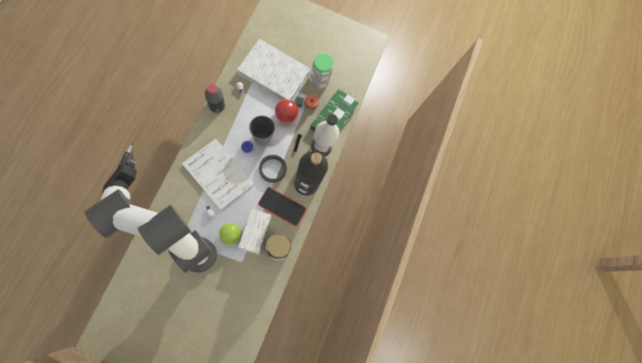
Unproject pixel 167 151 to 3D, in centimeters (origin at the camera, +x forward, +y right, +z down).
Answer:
(206.3, -74.3, -14.5)

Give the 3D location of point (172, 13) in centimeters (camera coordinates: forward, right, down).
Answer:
(223.8, -77.8, -88.2)

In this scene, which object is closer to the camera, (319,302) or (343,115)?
(343,115)

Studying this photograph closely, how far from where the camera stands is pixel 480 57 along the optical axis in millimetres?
2407

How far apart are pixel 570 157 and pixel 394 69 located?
1076 millimetres

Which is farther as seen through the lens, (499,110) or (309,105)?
(499,110)

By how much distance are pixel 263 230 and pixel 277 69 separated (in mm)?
591

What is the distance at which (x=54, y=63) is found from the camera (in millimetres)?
2097

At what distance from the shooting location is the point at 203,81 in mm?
2170

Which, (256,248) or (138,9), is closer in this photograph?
(256,248)

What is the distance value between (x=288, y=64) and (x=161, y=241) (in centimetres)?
83.0

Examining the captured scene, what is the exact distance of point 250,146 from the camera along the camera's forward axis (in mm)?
1470

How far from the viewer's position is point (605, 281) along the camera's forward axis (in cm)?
218.1

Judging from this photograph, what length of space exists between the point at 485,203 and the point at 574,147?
2.098ft

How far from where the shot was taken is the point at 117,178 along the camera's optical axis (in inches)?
44.62

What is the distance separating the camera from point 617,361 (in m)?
2.092

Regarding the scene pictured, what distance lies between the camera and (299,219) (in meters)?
1.444
